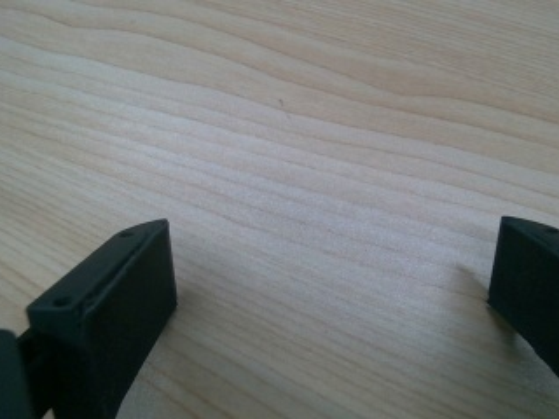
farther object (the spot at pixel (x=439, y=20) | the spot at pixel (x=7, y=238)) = the spot at pixel (x=439, y=20)
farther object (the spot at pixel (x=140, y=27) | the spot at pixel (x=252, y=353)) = the spot at pixel (x=140, y=27)
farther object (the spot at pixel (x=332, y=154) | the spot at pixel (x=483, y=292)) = the spot at pixel (x=332, y=154)
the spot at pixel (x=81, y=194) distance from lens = 148 millimetres
